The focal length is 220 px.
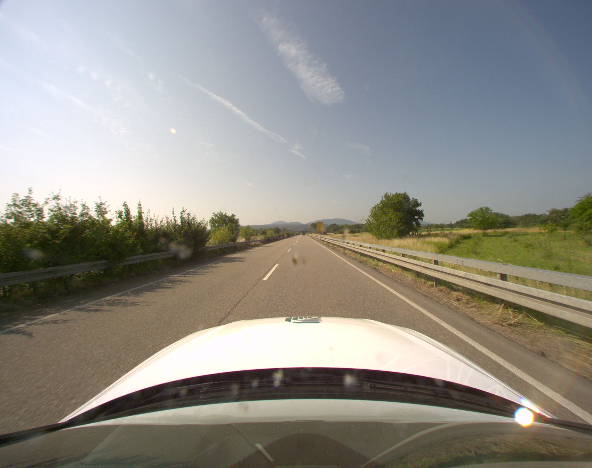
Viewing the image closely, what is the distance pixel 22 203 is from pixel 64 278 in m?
2.24

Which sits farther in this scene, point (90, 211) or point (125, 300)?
point (90, 211)

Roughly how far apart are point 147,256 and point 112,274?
1864mm

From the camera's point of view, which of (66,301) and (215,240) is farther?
(215,240)

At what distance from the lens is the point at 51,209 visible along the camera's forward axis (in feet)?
21.9

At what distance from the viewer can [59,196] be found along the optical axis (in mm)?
7113

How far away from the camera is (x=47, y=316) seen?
4328mm

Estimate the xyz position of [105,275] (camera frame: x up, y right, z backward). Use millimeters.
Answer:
(-1471, -6817, -7755)

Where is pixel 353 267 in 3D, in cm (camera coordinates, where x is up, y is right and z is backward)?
(-150, 232, -966)

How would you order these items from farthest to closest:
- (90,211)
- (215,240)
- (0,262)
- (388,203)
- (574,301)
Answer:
(388,203), (215,240), (90,211), (0,262), (574,301)

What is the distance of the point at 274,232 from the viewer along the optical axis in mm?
50800

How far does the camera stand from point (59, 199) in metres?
7.08

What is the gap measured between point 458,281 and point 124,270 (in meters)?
10.7

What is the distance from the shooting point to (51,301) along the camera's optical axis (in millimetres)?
5586

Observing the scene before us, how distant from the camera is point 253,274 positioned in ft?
27.6

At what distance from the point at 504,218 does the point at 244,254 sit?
96583mm

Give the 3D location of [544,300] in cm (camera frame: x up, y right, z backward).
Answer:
(-94, 340, -308)

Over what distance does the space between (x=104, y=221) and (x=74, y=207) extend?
1387 millimetres

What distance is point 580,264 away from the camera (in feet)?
47.3

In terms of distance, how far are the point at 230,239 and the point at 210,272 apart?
13395 millimetres

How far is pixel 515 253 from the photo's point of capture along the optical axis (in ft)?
68.8

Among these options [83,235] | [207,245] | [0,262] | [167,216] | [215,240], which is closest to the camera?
[0,262]
